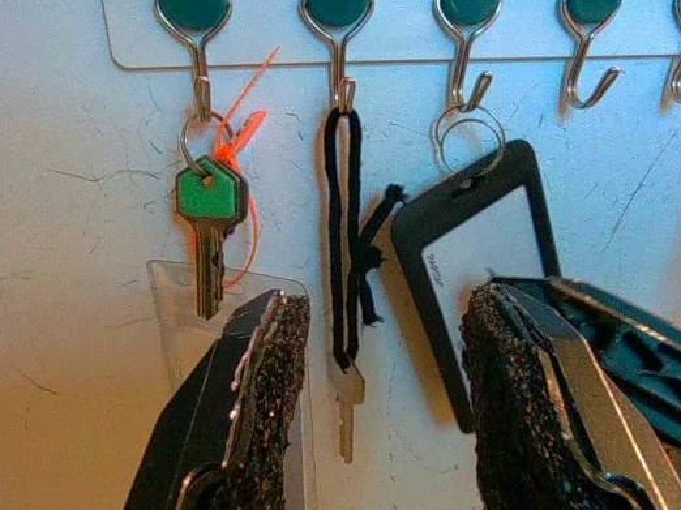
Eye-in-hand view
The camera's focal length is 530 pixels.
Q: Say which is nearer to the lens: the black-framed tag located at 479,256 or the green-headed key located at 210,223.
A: the green-headed key
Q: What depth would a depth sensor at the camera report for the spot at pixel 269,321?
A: 9.3 cm
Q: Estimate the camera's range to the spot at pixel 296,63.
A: 12.7 cm
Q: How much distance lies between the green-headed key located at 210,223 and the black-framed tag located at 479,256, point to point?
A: 7.4 cm
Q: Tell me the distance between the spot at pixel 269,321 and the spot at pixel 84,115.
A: 7.2 cm
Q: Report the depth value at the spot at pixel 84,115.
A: 12.3 cm
